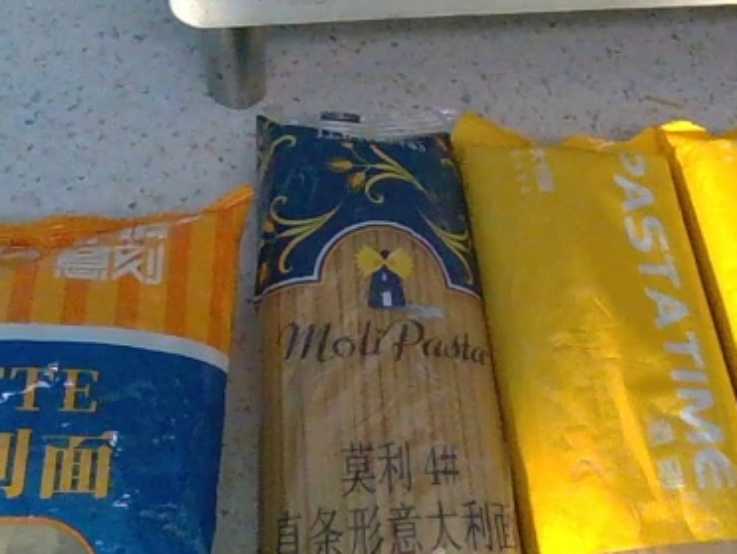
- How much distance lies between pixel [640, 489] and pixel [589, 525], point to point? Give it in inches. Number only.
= 0.8
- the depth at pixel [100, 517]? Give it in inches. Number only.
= 7.0
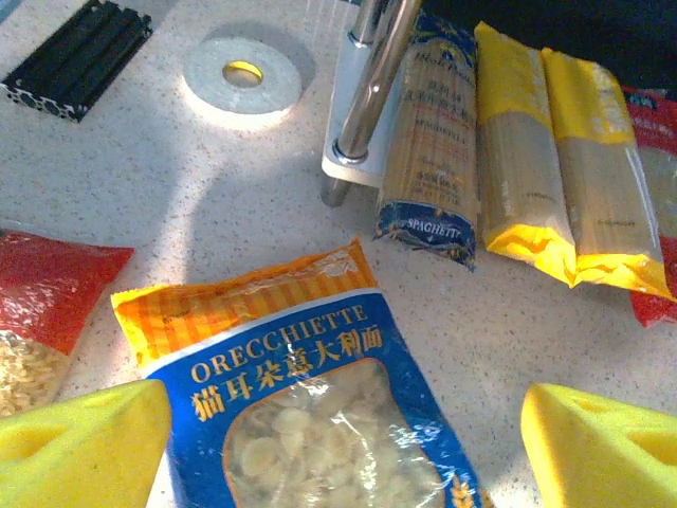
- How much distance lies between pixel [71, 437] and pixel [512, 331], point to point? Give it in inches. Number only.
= 14.4
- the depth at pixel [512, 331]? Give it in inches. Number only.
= 14.5
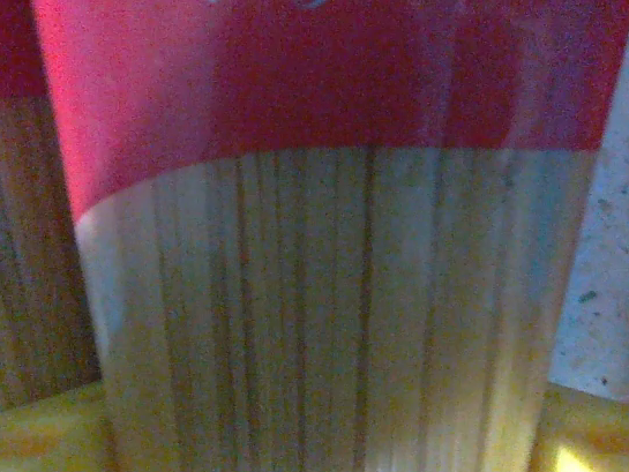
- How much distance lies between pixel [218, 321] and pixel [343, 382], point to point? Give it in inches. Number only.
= 0.7
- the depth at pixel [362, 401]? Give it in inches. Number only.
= 2.4
